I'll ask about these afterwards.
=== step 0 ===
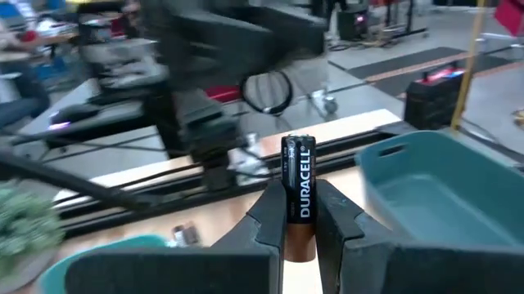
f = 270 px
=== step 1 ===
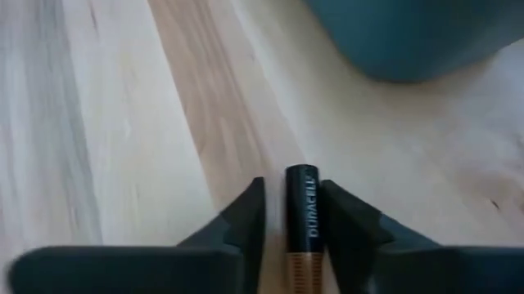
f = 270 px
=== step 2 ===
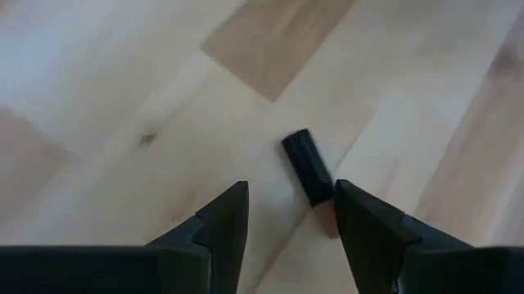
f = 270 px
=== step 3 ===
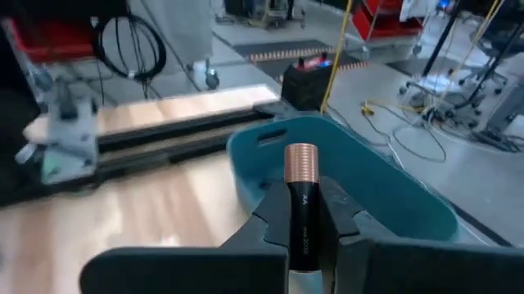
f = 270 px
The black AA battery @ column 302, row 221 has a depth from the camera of 88 millimeters.
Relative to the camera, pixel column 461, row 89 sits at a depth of 2666 millimeters.
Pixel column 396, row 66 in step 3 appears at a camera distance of 3416 millimeters.
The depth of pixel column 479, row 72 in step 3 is 2755 millimeters.
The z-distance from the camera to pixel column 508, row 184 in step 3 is 1761 millimeters.
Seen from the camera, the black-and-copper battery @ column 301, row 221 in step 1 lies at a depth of 82 millimeters.
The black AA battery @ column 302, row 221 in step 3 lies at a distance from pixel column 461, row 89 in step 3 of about 3309 millimeters.
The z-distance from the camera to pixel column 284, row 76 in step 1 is 107 millimeters.
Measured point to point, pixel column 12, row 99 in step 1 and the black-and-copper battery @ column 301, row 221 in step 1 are 115 millimeters apart.
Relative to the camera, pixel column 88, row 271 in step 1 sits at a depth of 34 millimeters.
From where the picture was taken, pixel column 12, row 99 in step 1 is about 98 millimeters away.
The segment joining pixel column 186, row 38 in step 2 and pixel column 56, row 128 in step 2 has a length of 70 millimeters.
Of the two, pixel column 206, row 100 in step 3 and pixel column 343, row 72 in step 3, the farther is pixel column 343, row 72 in step 3.
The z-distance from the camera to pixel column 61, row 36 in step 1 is 109 millimeters.
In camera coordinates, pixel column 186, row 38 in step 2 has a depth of 130 millimeters.
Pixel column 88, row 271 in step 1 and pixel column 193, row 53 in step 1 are 95 millimeters apart.
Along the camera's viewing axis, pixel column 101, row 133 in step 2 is 114 millimeters out.
